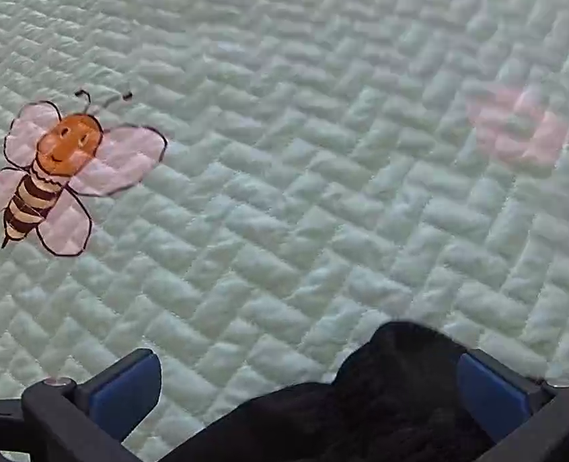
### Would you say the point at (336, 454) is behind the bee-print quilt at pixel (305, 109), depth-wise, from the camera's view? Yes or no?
no

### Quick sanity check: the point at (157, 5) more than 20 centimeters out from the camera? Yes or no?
yes

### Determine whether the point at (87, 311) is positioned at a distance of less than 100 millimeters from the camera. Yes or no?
no

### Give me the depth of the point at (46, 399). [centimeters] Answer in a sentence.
The depth of the point at (46, 399) is 8.7 centimeters.

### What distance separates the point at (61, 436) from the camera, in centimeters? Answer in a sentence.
The point at (61, 436) sits 7.5 centimeters from the camera.

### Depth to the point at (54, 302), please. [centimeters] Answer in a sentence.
In this image, the depth of the point at (54, 302) is roughly 23.9 centimeters.

